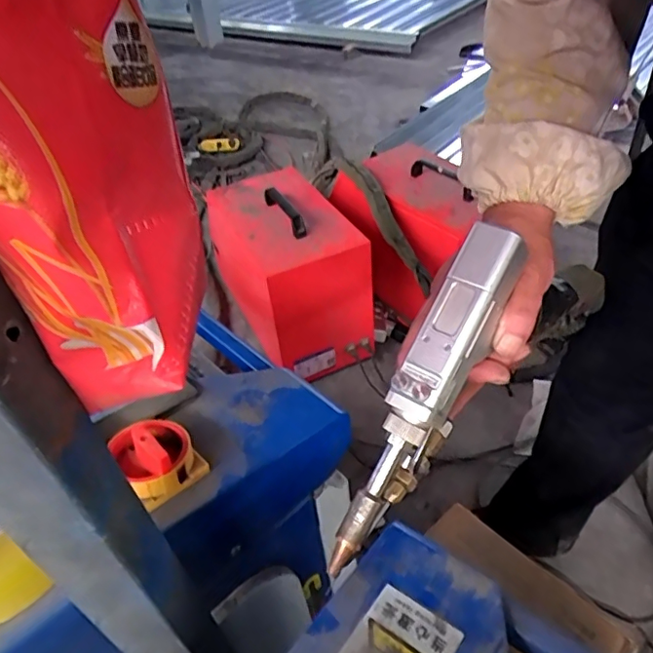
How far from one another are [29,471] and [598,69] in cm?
44.9

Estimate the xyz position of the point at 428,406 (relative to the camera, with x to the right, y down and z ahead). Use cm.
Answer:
(6.3, 4.9, 33.8)

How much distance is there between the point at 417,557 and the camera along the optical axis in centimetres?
38.0

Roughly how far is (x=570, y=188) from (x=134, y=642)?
16.56 inches

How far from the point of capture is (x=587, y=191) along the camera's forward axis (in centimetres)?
40.1

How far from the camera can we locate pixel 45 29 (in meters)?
0.172

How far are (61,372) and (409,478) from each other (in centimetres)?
24.2

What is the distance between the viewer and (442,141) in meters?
2.016

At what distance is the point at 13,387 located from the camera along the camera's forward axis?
195 millimetres

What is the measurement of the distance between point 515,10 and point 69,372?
0.408 metres

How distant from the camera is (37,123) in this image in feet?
0.552

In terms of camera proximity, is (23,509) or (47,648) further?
(47,648)

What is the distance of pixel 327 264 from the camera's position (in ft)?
4.059

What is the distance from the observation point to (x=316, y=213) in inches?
51.70

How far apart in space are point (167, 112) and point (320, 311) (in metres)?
1.063

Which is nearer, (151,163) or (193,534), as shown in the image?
(151,163)

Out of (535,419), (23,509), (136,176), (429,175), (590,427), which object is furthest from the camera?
(429,175)

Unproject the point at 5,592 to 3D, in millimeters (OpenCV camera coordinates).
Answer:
(-192, 159, 329)

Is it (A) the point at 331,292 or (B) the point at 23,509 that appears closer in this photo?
(B) the point at 23,509

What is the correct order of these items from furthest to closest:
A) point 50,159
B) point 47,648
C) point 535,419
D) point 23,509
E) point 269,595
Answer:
point 535,419 → point 269,595 → point 47,648 → point 23,509 → point 50,159

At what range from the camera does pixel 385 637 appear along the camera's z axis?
33.5 cm

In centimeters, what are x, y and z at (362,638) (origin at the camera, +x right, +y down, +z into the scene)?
(2.2, 19.1, 33.5)

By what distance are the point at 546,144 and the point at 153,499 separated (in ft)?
1.249
